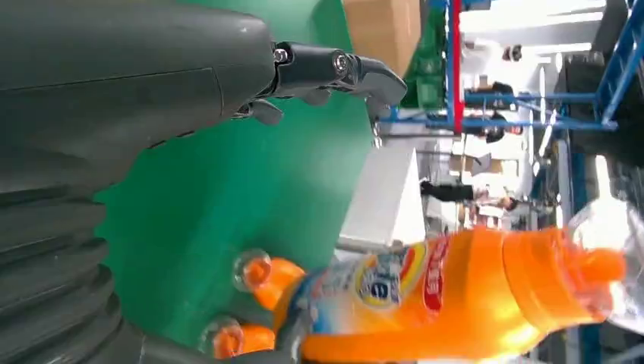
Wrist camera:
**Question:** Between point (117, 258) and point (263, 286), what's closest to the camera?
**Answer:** point (117, 258)

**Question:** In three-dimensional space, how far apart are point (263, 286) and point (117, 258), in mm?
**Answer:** 196

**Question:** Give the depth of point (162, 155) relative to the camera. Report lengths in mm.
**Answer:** 364

